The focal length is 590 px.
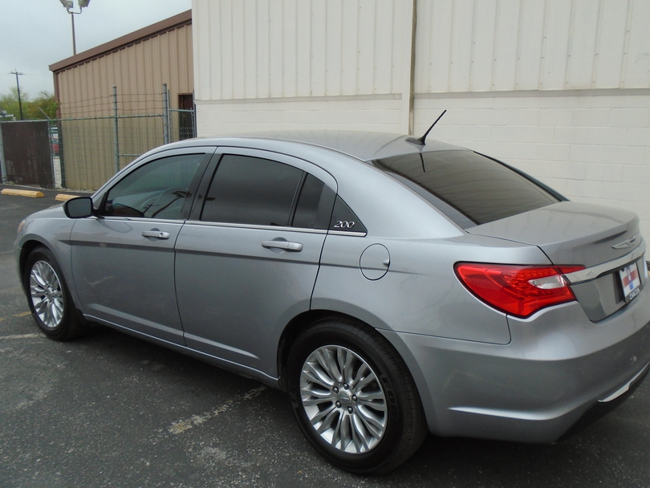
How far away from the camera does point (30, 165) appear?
56.2 ft

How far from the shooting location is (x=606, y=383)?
2.42 m

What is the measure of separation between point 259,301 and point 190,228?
0.71 meters

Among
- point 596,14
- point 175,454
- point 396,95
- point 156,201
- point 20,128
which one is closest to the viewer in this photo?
point 175,454

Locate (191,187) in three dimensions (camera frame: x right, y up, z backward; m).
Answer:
(-0.81, 0.34, -3.62)

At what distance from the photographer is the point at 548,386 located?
2264 millimetres

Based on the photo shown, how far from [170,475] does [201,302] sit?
0.96 metres

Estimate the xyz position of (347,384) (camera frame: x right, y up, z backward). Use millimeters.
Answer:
(103, -655, -2750)

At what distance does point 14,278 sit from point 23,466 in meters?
4.43

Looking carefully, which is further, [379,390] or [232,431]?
[232,431]

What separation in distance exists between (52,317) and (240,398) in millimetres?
1907

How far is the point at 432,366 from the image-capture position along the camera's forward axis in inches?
95.9

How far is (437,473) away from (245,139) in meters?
2.10

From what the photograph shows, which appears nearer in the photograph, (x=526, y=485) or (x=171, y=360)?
(x=526, y=485)

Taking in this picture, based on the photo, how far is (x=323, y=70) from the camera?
943 cm

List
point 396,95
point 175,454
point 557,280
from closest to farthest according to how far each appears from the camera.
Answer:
point 557,280
point 175,454
point 396,95

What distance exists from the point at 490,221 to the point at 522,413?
2.83 ft

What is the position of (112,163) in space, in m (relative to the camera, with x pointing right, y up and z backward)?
(-5.39, 2.04, -15.23)

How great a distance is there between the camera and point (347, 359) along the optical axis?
8.93 feet

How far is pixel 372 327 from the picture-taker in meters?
2.58

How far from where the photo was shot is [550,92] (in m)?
7.31

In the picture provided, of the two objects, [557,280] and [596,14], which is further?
[596,14]

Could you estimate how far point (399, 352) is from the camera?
8.27 ft
